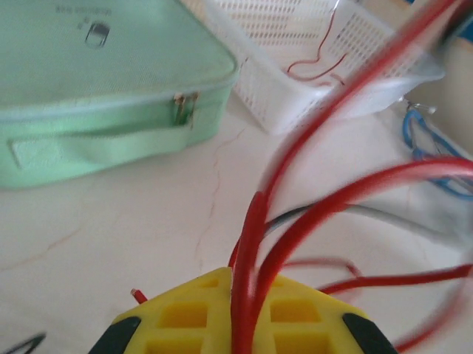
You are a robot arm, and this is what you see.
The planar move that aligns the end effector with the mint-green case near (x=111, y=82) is 108 mm left and 38 mm up.
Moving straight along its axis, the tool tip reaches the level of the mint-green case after 181 mm.
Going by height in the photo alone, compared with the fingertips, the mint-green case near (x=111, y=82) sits higher.
